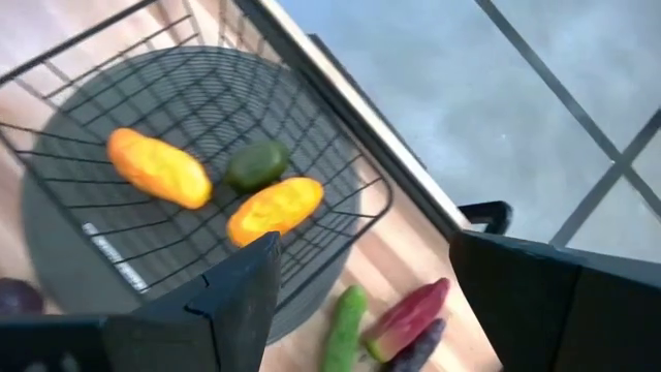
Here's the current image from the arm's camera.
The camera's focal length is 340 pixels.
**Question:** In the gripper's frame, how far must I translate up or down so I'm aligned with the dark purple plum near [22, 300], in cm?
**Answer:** Down: 15.2 centimetres

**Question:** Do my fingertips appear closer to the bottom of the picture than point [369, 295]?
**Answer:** No

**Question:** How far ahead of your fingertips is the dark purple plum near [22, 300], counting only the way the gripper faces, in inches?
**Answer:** 6.2 inches

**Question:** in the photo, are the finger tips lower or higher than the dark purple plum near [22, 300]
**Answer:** Higher

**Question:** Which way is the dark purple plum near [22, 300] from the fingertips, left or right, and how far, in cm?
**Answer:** Left: 30.4 centimetres

